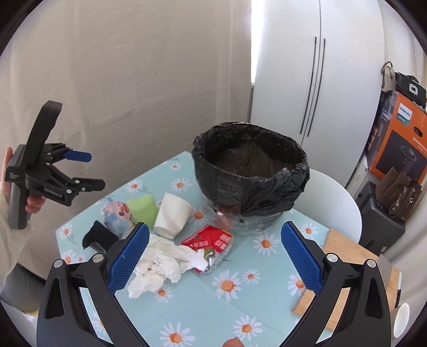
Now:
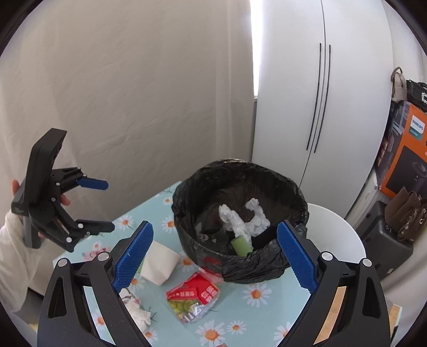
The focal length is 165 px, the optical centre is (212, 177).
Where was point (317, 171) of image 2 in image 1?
[310, 154]
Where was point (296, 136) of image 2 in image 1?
[291, 120]
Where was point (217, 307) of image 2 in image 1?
[231, 256]
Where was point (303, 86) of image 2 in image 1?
[298, 74]
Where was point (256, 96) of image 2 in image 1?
[253, 83]
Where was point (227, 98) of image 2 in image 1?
[227, 82]
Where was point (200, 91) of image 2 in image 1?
[203, 73]
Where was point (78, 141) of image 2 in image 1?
[89, 112]
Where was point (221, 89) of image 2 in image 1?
[222, 73]
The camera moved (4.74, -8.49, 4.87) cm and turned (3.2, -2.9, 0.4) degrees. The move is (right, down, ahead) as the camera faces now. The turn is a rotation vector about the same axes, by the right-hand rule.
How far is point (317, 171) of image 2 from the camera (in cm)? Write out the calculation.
Same point in image 1: (310, 154)
Lens distortion: too large to triangulate
Estimated depth: about 107.0 cm
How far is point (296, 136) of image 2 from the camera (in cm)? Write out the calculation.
Same point in image 1: (291, 120)
Lens distortion: too large to triangulate
Estimated depth: about 107.6 cm
